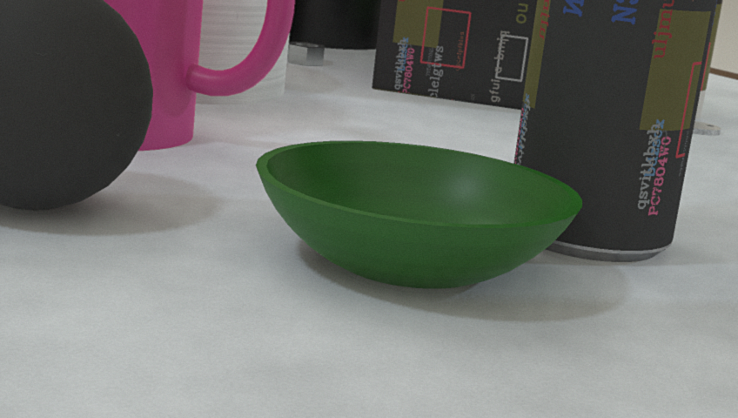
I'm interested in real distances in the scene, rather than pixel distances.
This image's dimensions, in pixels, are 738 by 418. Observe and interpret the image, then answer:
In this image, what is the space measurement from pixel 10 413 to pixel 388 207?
0.541ft

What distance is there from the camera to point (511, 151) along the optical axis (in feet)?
1.672

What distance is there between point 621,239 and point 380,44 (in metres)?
0.275

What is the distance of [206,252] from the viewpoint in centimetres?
33.3

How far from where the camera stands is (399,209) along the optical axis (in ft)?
1.217

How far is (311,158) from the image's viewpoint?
364 millimetres

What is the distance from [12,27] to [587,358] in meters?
0.171

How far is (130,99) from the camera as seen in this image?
33.6 centimetres

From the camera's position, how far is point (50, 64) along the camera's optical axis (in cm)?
31.9

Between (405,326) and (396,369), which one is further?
(405,326)

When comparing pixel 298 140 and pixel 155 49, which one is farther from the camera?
pixel 298 140

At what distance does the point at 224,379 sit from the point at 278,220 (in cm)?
12.2

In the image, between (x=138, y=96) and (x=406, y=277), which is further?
(x=138, y=96)

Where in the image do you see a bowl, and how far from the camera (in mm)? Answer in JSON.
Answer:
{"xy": [417, 197], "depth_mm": 374}

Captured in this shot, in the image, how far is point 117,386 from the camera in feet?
0.803

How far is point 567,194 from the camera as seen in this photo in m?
0.341

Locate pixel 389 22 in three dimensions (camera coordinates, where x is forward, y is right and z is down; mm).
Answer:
(608, 10, -94)

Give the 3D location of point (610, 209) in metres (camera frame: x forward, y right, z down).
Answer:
(0.359, 0.072, 0.000)
